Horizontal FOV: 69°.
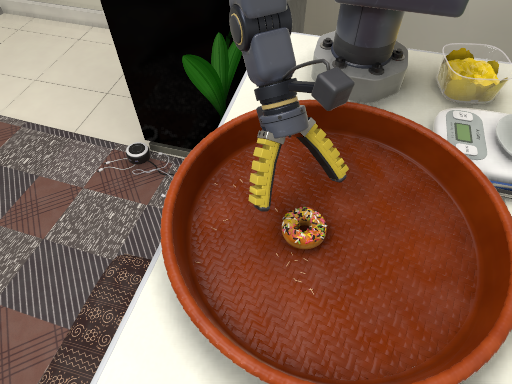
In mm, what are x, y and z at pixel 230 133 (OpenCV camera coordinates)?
(-36, -83, 526)

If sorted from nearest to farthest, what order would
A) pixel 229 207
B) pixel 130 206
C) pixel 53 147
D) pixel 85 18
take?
pixel 229 207 < pixel 130 206 < pixel 53 147 < pixel 85 18

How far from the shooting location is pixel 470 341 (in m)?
0.36

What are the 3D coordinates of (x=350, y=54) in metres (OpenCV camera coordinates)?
(0.154, -0.224, 0.602)

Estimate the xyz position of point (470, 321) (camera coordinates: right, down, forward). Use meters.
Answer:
(0.228, 0.137, 0.392)

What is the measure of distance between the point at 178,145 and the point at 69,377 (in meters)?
0.98

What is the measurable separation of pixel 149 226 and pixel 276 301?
1.00m

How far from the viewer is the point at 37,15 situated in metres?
2.24

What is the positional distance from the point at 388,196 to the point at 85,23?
230.3 cm

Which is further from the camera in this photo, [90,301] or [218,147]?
[90,301]

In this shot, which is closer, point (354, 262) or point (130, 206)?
point (354, 262)

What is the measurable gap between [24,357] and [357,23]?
1190 mm

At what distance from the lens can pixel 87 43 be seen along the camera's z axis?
208.2 centimetres

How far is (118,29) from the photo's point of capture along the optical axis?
113.4cm

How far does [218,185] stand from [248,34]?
0.717ft

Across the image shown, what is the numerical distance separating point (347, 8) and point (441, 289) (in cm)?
42.1

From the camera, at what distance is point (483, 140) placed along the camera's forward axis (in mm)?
536

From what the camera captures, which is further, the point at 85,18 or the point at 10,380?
the point at 85,18

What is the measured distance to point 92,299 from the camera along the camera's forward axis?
72.7cm

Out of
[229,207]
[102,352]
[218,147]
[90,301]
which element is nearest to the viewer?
[229,207]

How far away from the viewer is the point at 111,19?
1.11 meters

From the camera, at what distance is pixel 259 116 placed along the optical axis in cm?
42.6

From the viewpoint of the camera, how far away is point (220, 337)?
1.116 ft
